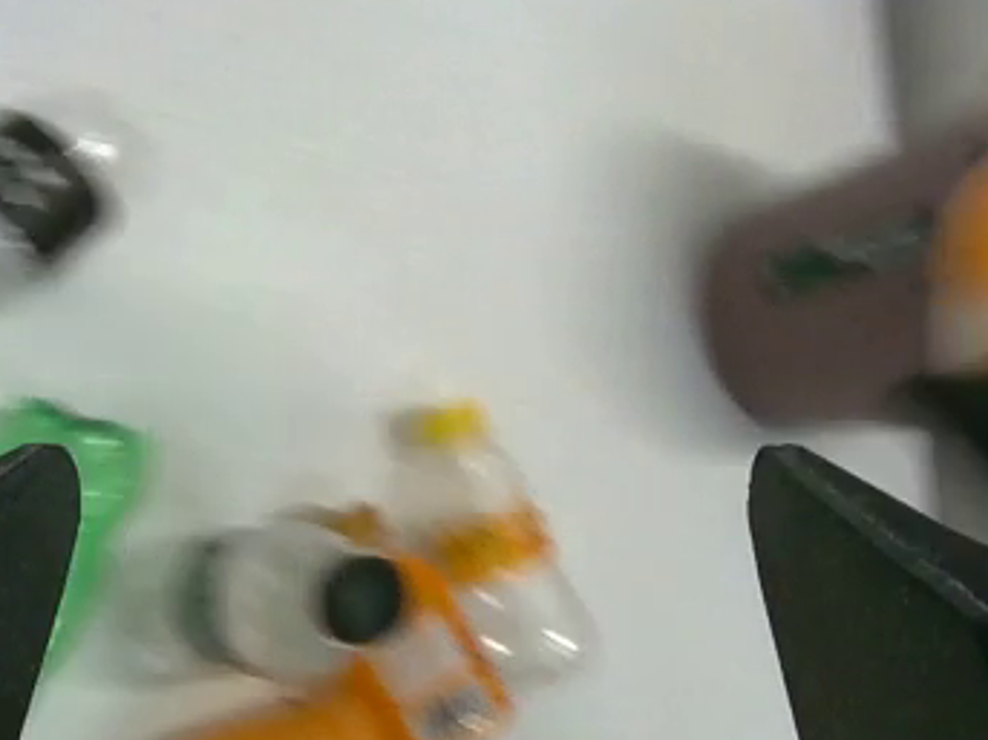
Question: To grab the green bottle at (110, 450) from the side while staying clear of the black cap at (361, 594), approach from its left or right side, camera's view?
Answer: left

Question: A person faces the camera. To push the green bottle at (110, 450) toward the black cap at (361, 594), which way should they slide it, their right or left?
Answer: left

